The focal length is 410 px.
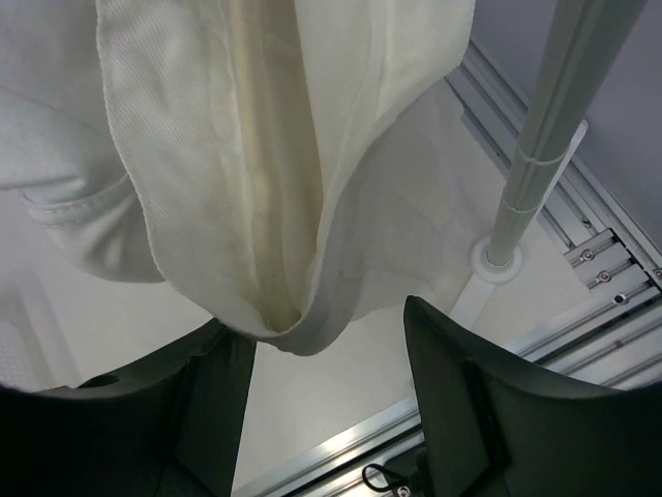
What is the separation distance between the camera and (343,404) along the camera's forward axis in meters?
0.506

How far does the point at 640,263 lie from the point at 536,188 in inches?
13.82

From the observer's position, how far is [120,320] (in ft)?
2.041

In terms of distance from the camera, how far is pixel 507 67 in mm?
525

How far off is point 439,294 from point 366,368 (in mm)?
128

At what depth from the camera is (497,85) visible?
530mm

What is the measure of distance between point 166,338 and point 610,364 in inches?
22.46

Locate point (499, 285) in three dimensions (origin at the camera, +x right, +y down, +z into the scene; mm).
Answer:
(187, 37, 462)

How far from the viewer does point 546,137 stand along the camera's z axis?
0.514ft

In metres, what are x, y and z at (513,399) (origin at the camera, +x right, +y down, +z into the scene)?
(0.027, 0.022, 0.061)

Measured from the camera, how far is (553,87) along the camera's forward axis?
0.128 m

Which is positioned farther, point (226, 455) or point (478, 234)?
point (478, 234)

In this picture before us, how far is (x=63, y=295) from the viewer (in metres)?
0.663

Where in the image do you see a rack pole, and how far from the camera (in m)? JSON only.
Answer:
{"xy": [547, 123], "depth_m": 0.148}

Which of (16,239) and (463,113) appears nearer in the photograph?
(463,113)

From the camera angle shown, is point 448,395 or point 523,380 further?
point 448,395

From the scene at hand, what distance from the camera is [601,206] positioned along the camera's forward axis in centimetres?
47.8

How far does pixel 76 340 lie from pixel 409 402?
528mm
